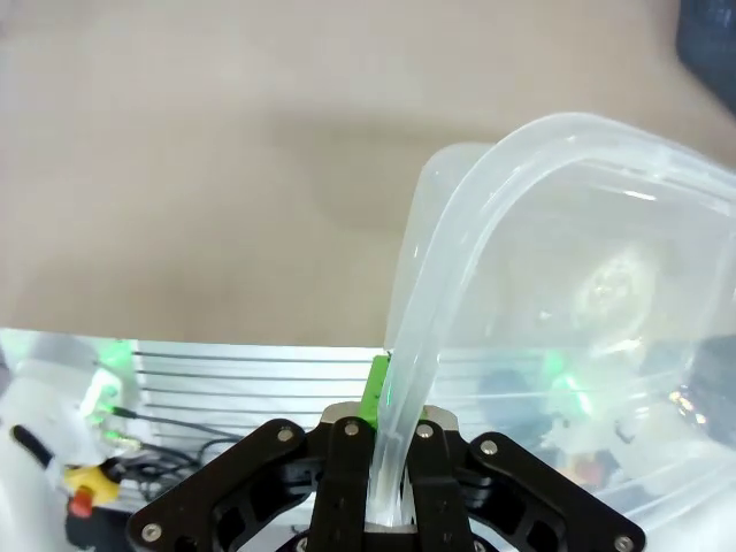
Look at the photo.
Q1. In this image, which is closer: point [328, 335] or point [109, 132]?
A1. point [109, 132]

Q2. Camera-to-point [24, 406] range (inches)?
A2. 13.5in

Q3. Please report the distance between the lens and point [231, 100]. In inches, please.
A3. 10.5in

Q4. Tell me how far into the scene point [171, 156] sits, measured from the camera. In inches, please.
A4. 10.8in

